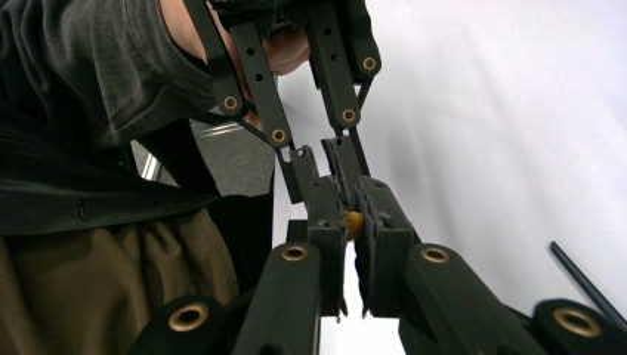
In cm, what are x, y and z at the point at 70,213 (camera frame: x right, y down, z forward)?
(-22.0, 3.3, 28.9)

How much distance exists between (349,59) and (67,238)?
0.965 feet

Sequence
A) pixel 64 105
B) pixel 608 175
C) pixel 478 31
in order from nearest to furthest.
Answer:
pixel 608 175 < pixel 64 105 < pixel 478 31

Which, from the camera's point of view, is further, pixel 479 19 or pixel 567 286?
pixel 479 19

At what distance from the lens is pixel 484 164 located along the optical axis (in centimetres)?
25.3

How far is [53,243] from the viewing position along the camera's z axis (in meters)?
0.274

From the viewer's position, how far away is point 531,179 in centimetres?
23.6

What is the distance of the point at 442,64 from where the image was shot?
0.322 meters

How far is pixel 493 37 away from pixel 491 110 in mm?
98

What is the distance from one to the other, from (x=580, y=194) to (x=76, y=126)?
1.409 feet

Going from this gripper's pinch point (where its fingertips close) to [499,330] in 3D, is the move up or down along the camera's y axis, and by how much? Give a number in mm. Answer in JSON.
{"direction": "down", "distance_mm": 17}

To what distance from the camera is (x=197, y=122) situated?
1.427m

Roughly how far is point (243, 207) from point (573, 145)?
1.124 ft

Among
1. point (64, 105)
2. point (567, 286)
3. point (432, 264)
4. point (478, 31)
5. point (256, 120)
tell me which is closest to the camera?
point (432, 264)

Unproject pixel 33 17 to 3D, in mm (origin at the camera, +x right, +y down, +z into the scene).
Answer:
(-226, -130, 259)

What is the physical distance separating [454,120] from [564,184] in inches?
3.73

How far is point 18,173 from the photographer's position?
0.875ft

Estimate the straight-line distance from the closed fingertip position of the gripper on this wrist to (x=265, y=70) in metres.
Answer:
0.059

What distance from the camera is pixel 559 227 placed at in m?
0.214

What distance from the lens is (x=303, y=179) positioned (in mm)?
129

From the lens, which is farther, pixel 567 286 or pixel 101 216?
pixel 101 216

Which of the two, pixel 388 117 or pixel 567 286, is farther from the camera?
pixel 388 117

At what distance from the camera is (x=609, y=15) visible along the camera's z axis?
0.973 ft

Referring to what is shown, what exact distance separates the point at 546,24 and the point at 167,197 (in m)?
0.450

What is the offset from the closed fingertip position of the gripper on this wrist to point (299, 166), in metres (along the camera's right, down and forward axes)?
(-0.014, -0.011, 0.016)

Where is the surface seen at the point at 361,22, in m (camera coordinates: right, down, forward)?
(0.020, -0.065, 0.134)

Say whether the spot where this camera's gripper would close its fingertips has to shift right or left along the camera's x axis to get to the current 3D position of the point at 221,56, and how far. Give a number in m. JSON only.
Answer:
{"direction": "left", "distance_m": 0.045}
